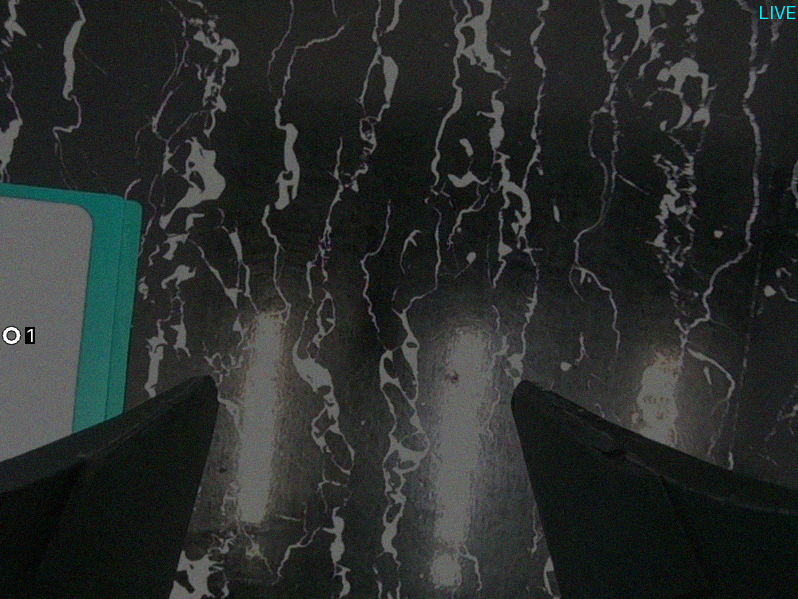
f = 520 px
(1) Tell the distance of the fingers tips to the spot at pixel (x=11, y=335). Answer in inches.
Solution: 11.1 inches.
